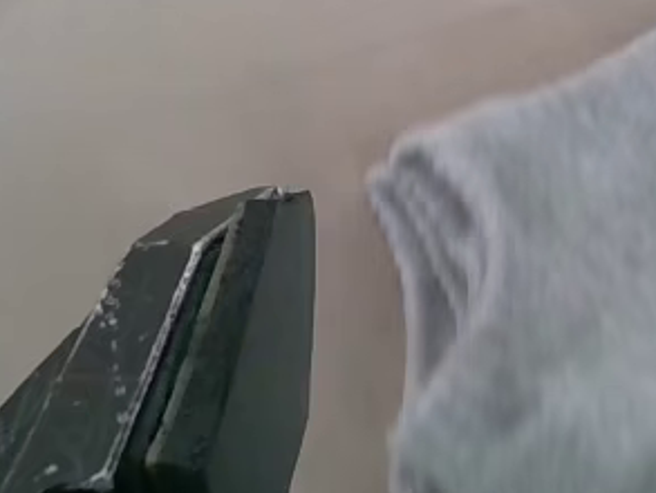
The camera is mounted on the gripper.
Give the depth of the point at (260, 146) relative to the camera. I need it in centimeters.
17.6 centimeters
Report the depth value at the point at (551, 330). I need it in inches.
6.6 inches
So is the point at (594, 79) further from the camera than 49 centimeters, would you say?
no
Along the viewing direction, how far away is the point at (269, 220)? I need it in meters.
0.079 meters
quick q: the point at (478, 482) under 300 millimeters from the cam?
yes
